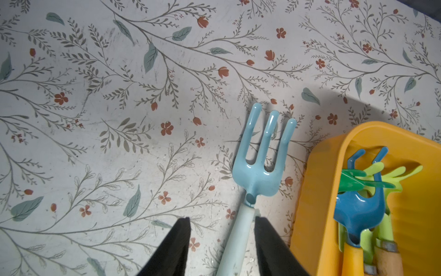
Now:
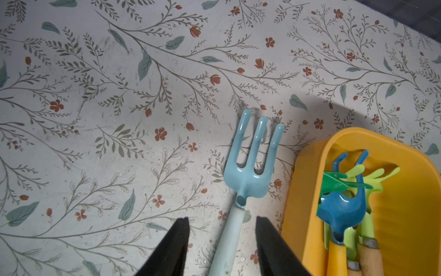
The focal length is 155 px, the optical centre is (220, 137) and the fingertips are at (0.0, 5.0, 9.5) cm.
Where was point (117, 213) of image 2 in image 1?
[123, 209]
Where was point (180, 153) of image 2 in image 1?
[187, 148]
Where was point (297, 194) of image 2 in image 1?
[311, 192]
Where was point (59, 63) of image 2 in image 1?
[63, 55]
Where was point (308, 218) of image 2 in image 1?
[326, 218]
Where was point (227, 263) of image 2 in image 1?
[236, 264]
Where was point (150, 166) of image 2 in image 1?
[156, 162]
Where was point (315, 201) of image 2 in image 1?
[333, 200]
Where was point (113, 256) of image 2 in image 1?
[118, 254]
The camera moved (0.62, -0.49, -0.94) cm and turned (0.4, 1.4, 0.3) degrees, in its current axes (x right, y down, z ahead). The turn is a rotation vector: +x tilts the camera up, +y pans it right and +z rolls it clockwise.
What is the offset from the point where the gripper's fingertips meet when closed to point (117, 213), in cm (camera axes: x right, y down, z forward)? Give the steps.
In image 1: (123, 209)
Lens distortion: small
Corrected for the turn = (123, 209) rotated by (-0.4, -1.4, -0.3) degrees = (118, 212)
Parallax in x = 118 − 117 = 1 px, too small to triangulate
Depth ≈ 18.6 cm
Right of the camera ≈ -12.3 cm
Down from the camera ≈ 8.5 cm
From the fingertips = (right, down, depth) − fingertips = (-12.3, 8.5, 18.6) − (0.0, 5.0, 9.5) = (-12.3, 3.5, 9.1) cm
Would closing now pinch that exact spot? no
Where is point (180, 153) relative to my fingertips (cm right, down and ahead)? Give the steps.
In image 1: (187, 148)
Lens distortion: small
Corrected for the turn = (187, 148) rotated by (-0.4, -1.4, -0.3) degrees = (183, 149)
Parallax in y = 149 − 153 = -4 px, too small to triangulate
Depth ≈ 20.5 cm
Right of the camera ≈ -5.2 cm
Down from the camera ≈ 1.9 cm
From the fingertips = (right, down, depth) − fingertips = (-5.2, 1.9, 20.5) − (0.0, 5.0, 9.5) = (-5.2, -3.1, 11.0) cm
Would closing now pinch that exact spot? no
